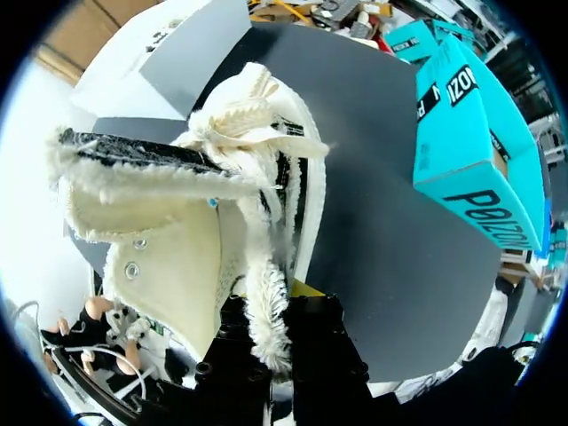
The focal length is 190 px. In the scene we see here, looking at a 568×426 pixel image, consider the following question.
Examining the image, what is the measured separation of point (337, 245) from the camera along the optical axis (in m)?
0.241

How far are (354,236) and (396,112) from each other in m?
0.228

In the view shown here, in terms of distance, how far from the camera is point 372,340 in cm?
22.7

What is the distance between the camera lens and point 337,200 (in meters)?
0.245

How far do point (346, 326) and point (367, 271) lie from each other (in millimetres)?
92

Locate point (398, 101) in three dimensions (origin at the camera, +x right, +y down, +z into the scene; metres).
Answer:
(0.209, -0.196, 0.250)

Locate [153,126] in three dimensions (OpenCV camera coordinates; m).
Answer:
(-0.246, -0.158, 0.265)

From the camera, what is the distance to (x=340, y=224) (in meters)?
0.242

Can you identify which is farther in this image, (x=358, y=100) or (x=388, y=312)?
(x=358, y=100)

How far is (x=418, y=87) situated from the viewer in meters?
0.244

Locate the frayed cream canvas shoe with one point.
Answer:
(177, 223)

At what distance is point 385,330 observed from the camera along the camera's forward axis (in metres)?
0.227

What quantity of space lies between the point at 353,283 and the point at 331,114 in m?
0.251

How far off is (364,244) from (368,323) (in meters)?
0.130

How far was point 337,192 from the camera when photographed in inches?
9.65

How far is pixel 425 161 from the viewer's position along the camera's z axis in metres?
0.209
